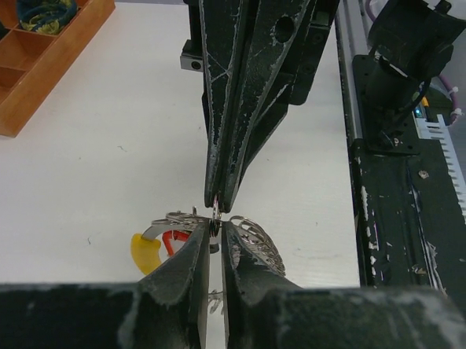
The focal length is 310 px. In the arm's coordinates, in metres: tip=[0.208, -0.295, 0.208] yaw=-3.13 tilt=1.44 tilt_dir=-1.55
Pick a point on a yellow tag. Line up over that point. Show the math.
Yellow tag: pixel (144, 249)
Going straight down, the gripper lands at: (214, 227)
Gap right in the image ~ -0.043 m
Gap up in the image ~ 0.000 m
Image right, in the arm's axes = (cos(yaw), sin(yaw)) = (cos(-3.13), sin(-3.13)) = (-1.000, -0.012)
Image up, in the arm's axes = (-sin(yaw), cos(yaw)) = (0.012, -1.000)
Move = gap right * image right + gap up * image up = -0.043 * (-1.000, -0.012) + 0.000 * (0.012, -1.000) = (0.043, 0.001) m
Target = tip + move = (0.208, -0.295) + (0.043, 0.001) = (0.251, -0.294) m
Distance to move = sqrt(0.043**2 + 0.001**2) = 0.043 m
Lined up to begin with (within 0.02 m)? 0.043 >= 0.02, so no
